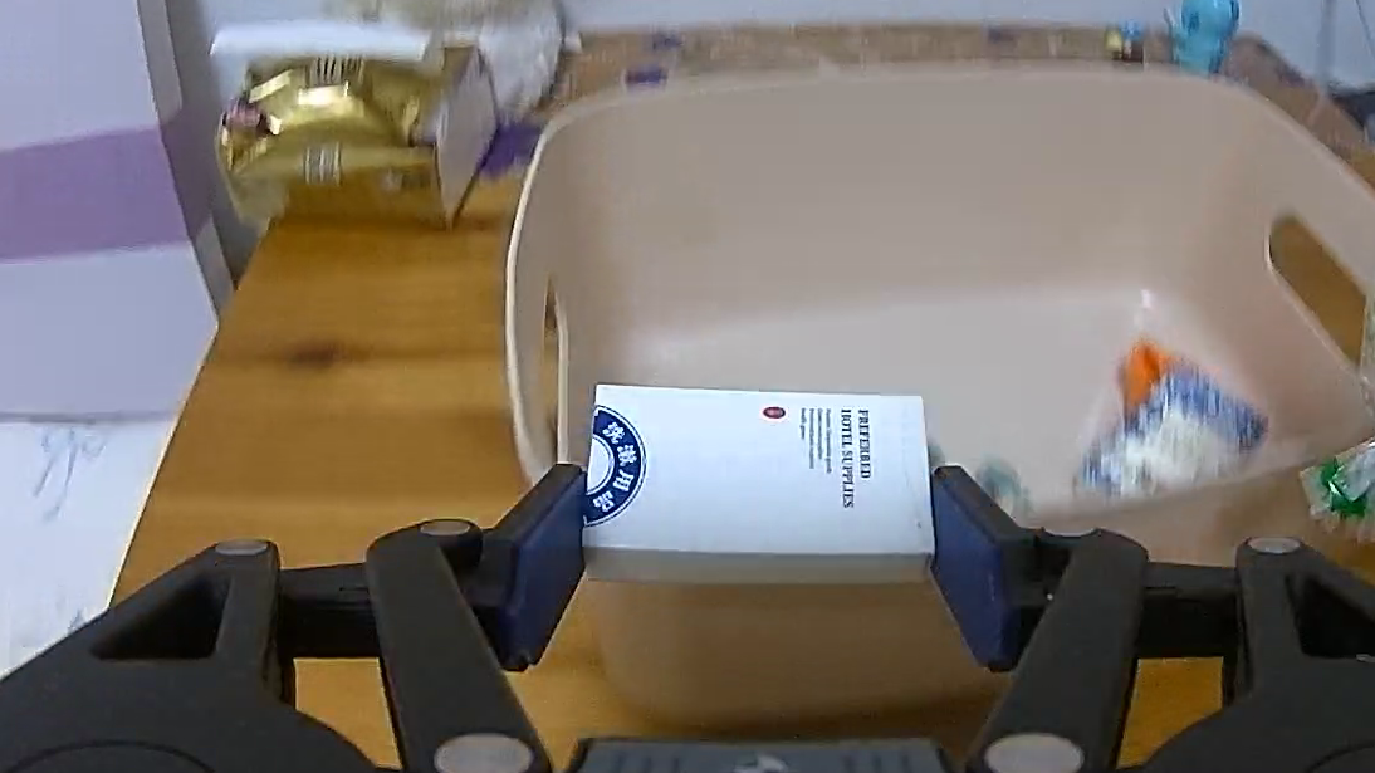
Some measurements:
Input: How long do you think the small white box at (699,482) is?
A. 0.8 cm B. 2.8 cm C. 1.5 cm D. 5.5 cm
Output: D
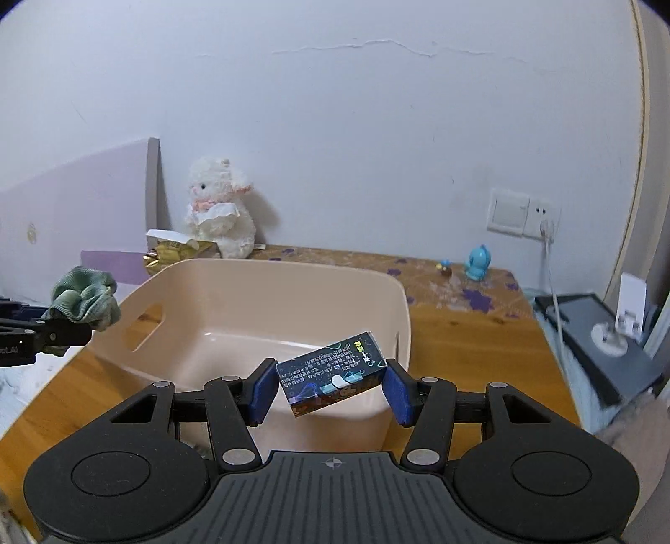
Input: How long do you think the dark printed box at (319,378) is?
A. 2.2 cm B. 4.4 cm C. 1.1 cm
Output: B
